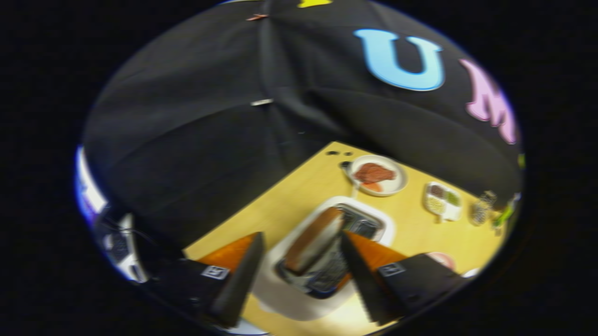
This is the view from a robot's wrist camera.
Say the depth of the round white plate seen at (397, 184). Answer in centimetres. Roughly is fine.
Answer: Roughly 45 centimeters.
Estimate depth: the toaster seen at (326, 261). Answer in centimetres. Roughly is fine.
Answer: Estimated at 14 centimeters.
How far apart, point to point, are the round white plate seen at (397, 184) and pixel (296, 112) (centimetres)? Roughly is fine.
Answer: Roughly 62 centimeters.
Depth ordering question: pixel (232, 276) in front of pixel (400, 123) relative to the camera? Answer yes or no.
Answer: Yes.
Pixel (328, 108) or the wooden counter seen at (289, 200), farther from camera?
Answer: It's pixel (328, 108).
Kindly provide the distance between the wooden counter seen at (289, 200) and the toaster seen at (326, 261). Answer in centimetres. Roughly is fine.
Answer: My estimate is 31 centimeters.
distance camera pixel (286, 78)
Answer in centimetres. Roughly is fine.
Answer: I'd say 63 centimeters.
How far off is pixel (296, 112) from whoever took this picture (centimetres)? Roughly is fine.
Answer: Pixel (296, 112) sits about 74 centimeters away.
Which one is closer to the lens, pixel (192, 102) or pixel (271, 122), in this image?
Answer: Should be pixel (192, 102).
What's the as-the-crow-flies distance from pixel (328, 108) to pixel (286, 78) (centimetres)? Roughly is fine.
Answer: I'd say 29 centimeters.
